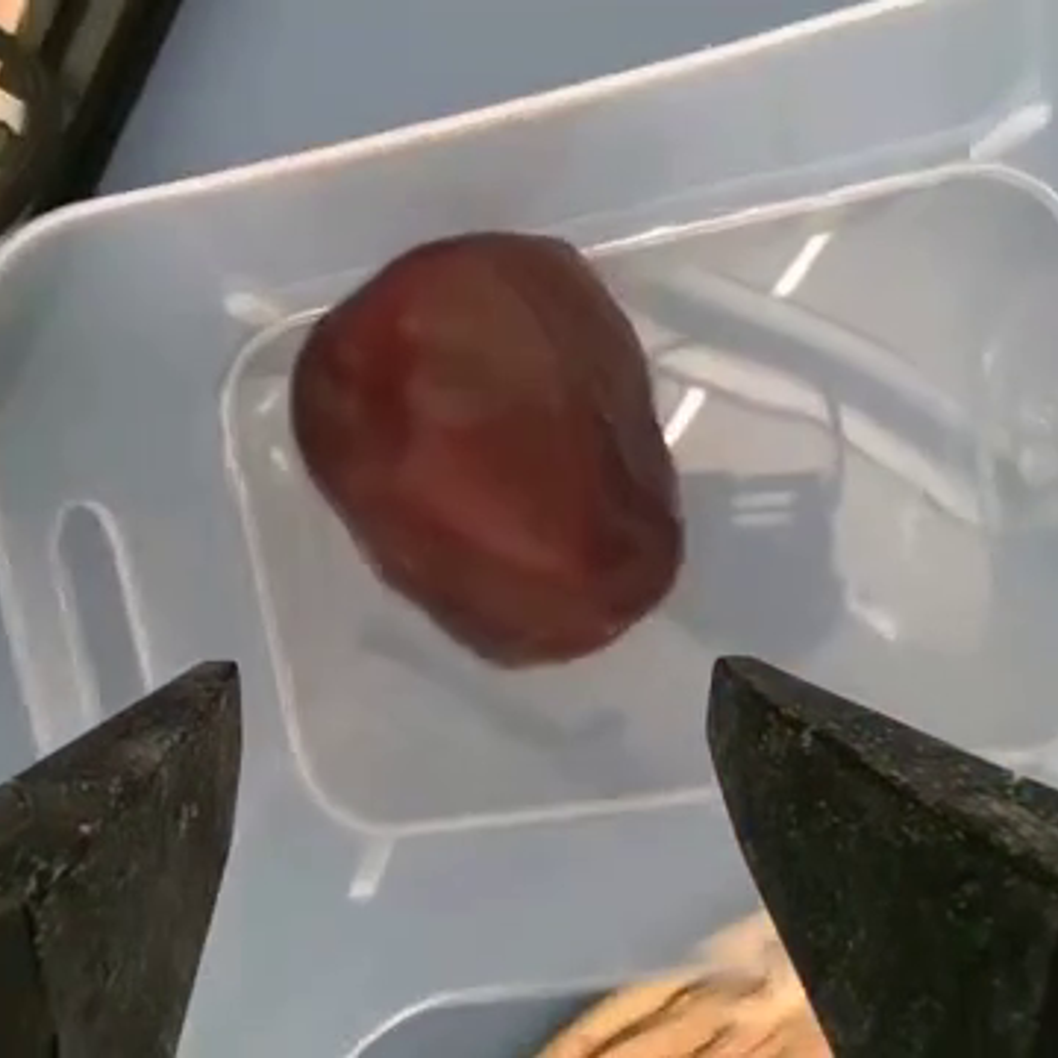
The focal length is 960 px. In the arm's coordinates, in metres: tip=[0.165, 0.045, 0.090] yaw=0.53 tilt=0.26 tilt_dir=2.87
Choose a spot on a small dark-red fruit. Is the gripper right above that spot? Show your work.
Small dark-red fruit: pixel (492, 448)
Spot straight below the gripper: (502, 620)
Offset right in the picture ≈ -0.001 m
Offset up in the picture ≈ 0.027 m
Picture right, in the arm's axes = (cos(yaw), sin(yaw)) = (cos(0.53), sin(0.53)) = (0.863, 0.506)
Picture up, in the arm's axes = (-sin(yaw), cos(yaw)) = (-0.506, 0.863)
Move = offset right × picture right + offset up × picture up = -0.001 × (0.863, 0.506) + 0.027 × (-0.506, 0.863) = (-0.015, 0.023) m
Target = tip + move = (0.165, 0.045) + (-0.015, 0.023) = (0.150, 0.068) m
Length of the move = √((-0.015)² + 0.023²) = 0.027 m
Lined up (within 0.02 m)? 0.027 ≥ 0.02, so no
